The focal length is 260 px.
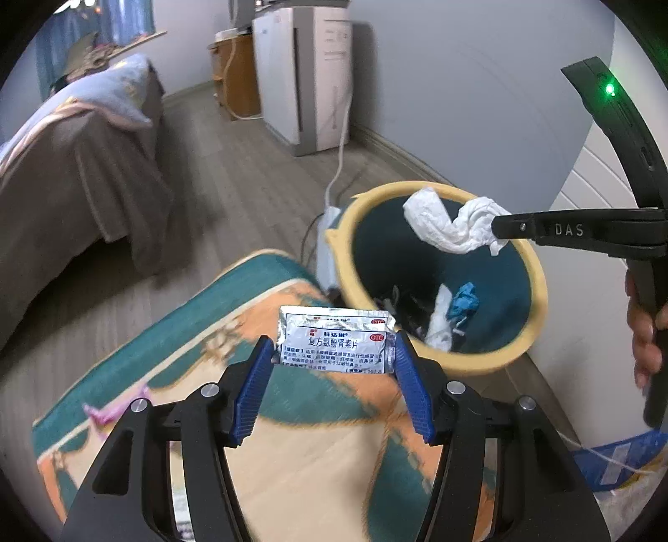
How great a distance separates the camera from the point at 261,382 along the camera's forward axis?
0.306 feet

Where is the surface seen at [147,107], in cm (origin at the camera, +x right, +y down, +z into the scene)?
(-81.1, -72.2, 70.1)

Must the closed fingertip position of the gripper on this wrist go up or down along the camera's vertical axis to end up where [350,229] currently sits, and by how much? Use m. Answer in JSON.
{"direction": "up", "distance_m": 0.084}

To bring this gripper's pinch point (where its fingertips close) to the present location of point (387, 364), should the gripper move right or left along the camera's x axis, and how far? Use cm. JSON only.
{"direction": "right", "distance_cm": 2.4}

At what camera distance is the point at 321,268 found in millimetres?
537

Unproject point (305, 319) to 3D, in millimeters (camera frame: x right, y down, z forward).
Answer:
(-15, 22, 124)

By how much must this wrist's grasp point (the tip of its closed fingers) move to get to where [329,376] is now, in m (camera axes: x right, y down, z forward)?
(-0.005, 0.051, 0.076)

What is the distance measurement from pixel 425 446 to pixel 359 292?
0.148 meters

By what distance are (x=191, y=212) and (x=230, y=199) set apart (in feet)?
0.436

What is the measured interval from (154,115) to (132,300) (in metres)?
1.068

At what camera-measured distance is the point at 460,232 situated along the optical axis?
19.3 centimetres

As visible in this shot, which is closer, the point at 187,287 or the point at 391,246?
the point at 391,246

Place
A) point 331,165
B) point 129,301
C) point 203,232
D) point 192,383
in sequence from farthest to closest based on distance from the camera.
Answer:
1. point 331,165
2. point 203,232
3. point 129,301
4. point 192,383

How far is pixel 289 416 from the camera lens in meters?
0.187

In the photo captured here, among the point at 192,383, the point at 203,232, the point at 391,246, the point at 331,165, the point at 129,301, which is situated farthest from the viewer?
the point at 331,165

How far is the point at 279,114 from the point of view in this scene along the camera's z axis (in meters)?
0.818

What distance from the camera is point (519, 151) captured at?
1.390 ft

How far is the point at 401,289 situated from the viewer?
0.463m

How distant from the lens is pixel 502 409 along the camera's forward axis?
65 mm

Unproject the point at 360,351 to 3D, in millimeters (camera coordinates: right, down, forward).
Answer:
(11, 34, 112)

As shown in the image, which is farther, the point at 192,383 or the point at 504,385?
the point at 504,385

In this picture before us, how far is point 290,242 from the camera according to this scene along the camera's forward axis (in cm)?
61.9

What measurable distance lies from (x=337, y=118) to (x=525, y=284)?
0.844 metres

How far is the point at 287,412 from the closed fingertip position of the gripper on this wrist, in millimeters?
106

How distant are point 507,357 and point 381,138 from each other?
85.7cm

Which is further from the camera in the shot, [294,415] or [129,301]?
[129,301]

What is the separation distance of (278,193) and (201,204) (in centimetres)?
25.4
